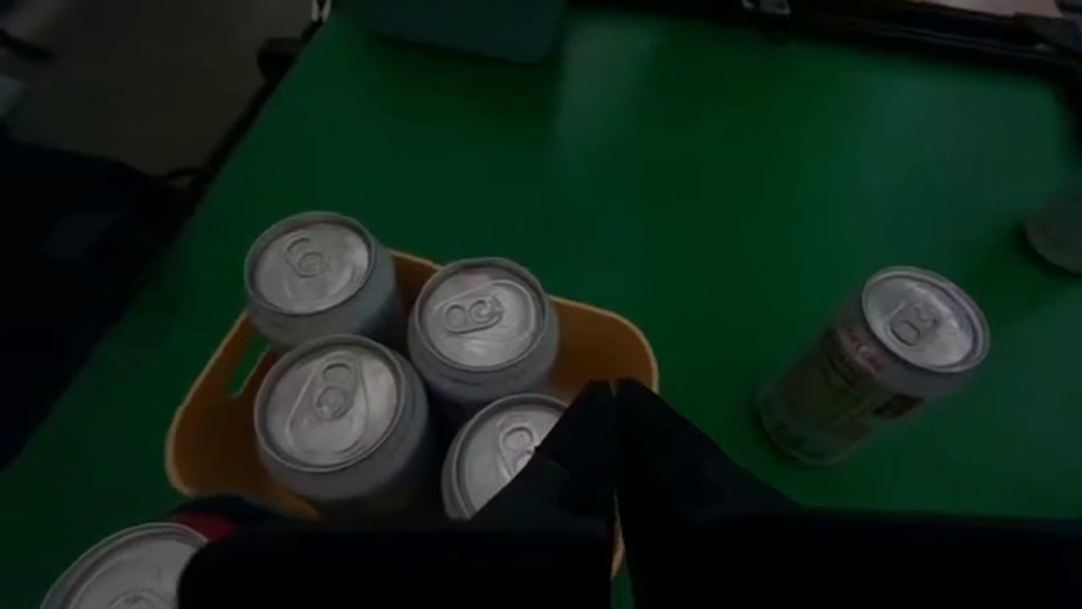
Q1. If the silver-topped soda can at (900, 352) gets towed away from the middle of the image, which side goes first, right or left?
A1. Right.

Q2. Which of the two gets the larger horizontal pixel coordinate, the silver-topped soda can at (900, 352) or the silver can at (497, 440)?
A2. The silver-topped soda can.

